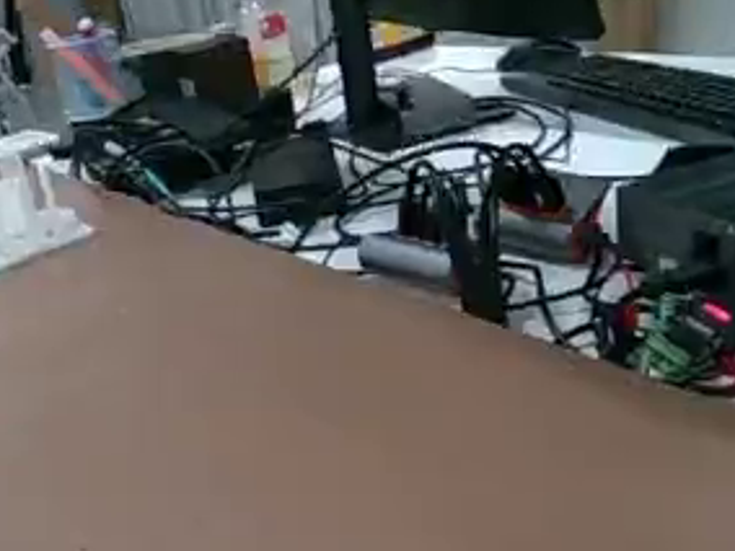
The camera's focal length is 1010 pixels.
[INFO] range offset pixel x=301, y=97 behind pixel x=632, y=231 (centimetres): 62.7
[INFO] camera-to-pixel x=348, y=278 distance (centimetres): 75.3
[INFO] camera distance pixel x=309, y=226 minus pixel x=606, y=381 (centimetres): 33.3
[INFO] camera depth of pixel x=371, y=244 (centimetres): 76.9
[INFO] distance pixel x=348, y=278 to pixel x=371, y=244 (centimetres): 3.5
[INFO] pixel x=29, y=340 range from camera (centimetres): 72.3
